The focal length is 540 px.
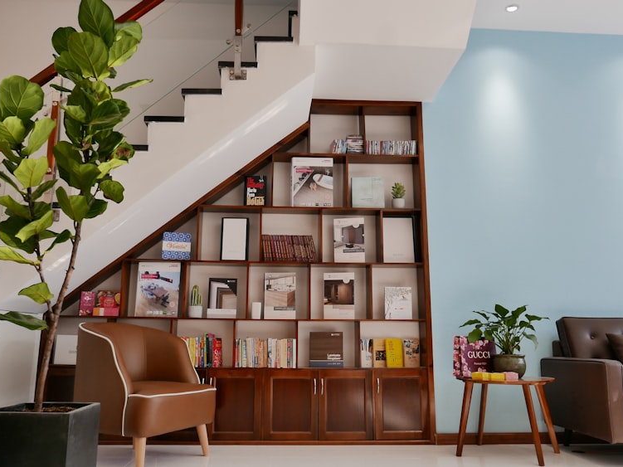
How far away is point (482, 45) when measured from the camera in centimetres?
511

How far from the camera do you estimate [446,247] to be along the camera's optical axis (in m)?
4.74

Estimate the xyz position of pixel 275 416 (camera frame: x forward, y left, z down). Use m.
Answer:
(4.31, 0.29, 1.47)

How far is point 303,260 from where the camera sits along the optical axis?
463 cm

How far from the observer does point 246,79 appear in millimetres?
4016

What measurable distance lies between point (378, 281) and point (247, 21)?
260 cm

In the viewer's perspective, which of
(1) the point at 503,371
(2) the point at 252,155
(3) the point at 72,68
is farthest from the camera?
(2) the point at 252,155

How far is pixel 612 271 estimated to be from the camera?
4.78 metres

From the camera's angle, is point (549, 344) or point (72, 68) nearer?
point (72, 68)

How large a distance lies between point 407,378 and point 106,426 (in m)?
2.36

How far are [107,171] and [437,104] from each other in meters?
3.60

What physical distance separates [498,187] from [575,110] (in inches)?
42.6

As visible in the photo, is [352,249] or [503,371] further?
[352,249]

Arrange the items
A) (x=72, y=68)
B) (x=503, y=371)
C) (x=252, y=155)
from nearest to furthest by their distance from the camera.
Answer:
(x=72, y=68) < (x=503, y=371) < (x=252, y=155)

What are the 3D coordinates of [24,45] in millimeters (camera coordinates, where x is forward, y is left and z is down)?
(4937, 2662, -1746)

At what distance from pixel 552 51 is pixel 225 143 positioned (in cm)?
334

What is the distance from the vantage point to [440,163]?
4.90m

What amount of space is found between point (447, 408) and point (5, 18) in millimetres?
5295

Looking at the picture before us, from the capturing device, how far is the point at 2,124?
1.95m

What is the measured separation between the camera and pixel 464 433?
3921 millimetres

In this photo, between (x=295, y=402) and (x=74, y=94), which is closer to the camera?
(x=74, y=94)

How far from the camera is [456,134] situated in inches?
195

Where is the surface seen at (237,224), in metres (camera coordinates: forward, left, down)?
(4.71, 0.65, -0.08)
